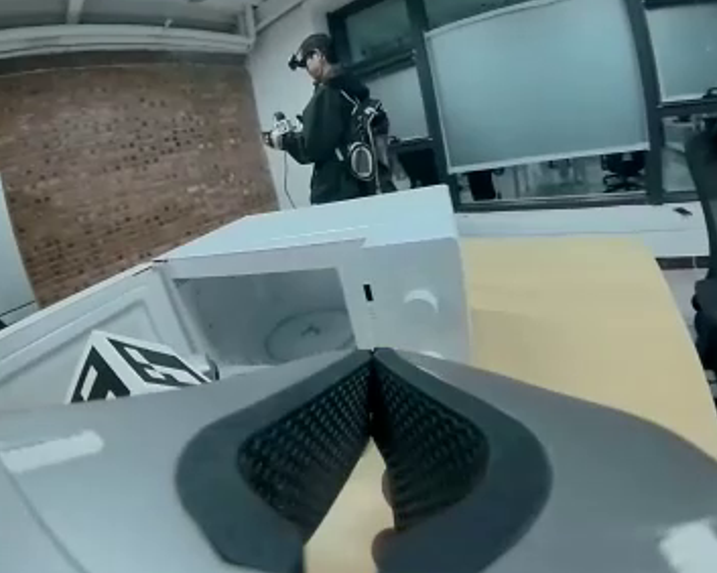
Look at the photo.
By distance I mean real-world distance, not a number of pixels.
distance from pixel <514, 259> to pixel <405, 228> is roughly 0.58 metres
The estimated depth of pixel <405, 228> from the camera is 0.33 metres.
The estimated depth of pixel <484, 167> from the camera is 2.33 metres.
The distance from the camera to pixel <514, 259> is 0.77 metres.
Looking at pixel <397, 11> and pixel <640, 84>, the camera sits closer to pixel <640, 84>.
